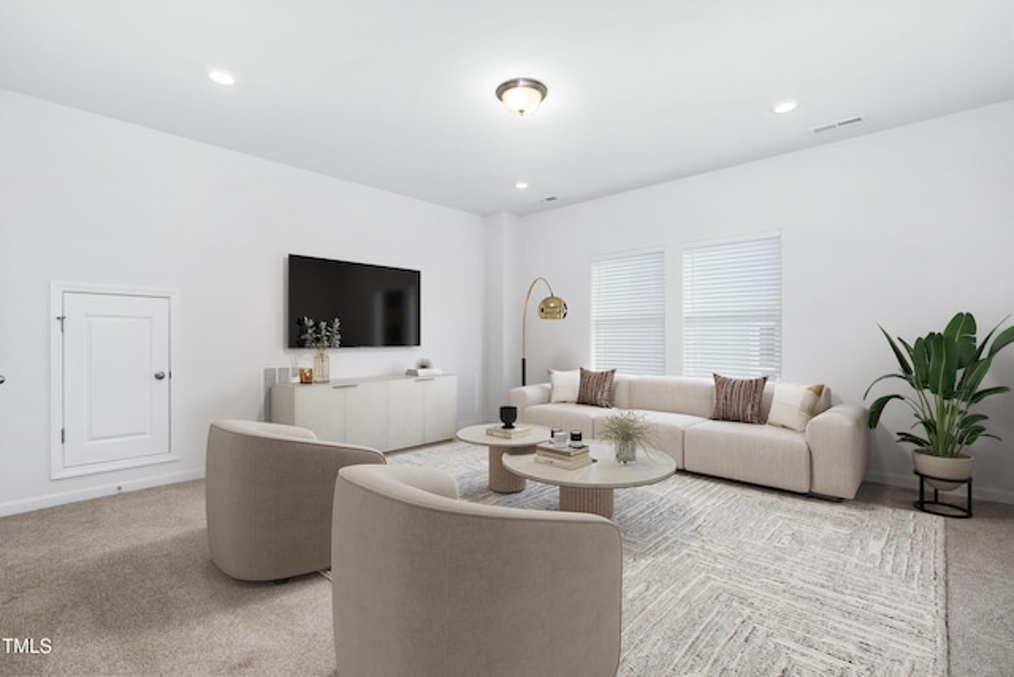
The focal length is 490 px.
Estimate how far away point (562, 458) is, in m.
2.918
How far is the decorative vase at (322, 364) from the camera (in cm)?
460.5
